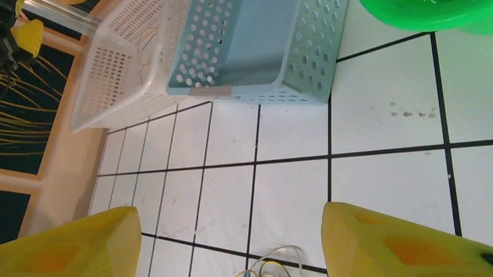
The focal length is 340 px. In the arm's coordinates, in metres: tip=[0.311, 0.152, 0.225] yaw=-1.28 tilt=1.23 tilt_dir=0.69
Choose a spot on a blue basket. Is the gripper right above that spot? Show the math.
Blue basket: pixel (260, 41)
Where the gripper would land: (482, 273)
Offset right in the picture ≈ -0.146 m
Offset up in the picture ≈ 0.291 m
Picture right, in the arm's axes = (cos(yaw), sin(yaw)) = (cos(-1.28), sin(-1.28)) = (0.287, -0.958)
Picture up, in the arm's axes = (-sin(yaw), cos(yaw)) = (0.958, 0.287)
Move = offset right × picture right + offset up × picture up = -0.146 × (0.287, -0.958) + 0.291 × (0.958, 0.287) = (0.237, 0.223) m
New position = tip + move = (0.311, 0.152) + (0.237, 0.223) = (0.548, 0.375) m
Distance to move = √(0.237² + 0.223²) = 0.325 m
Lined up (within 0.02 m)? 0.325 ≥ 0.02, so no
